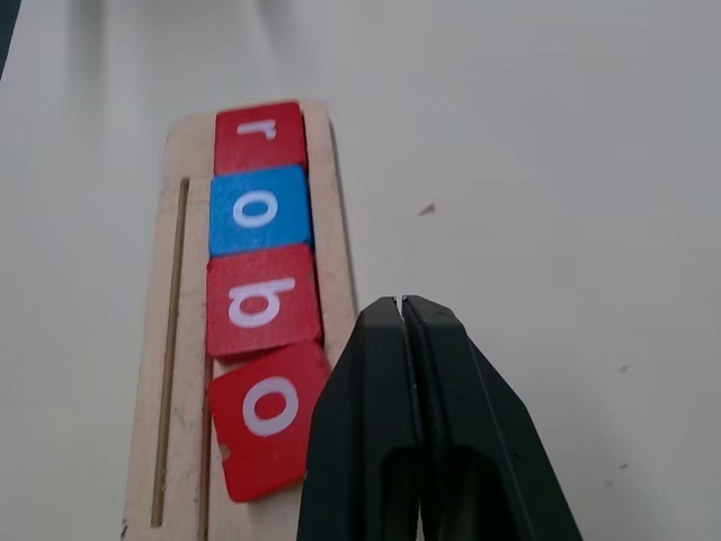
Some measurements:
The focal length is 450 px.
camera range to the spot at (391,257): 147 mm
the spot at (303,121) camera range: 173 mm
3D distance between the spot at (301,26) and the spot at (310,380): 168 mm
real distance the spot at (474,377) to the spot at (303,121): 135 mm
